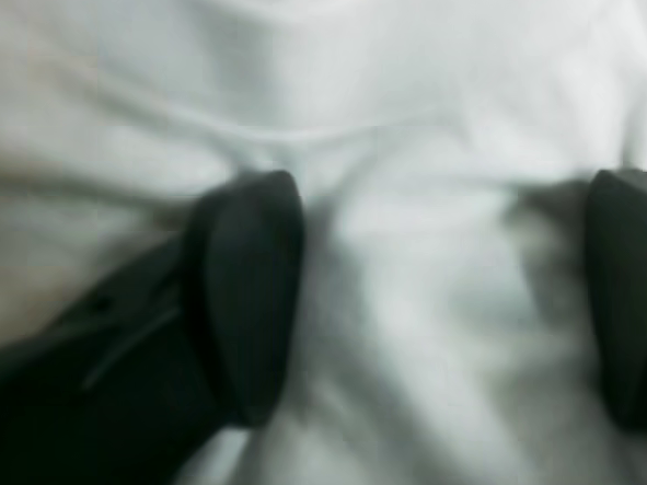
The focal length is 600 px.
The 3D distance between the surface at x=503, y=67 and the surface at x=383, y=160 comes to three centimetres.
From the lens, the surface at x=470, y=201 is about eleven centimetres away.
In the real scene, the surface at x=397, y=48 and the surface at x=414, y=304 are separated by six centimetres, point to point.
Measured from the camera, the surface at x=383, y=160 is twelve centimetres away.
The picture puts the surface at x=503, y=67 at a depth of twelve centimetres.
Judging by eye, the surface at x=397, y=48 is thirteen centimetres from the camera.
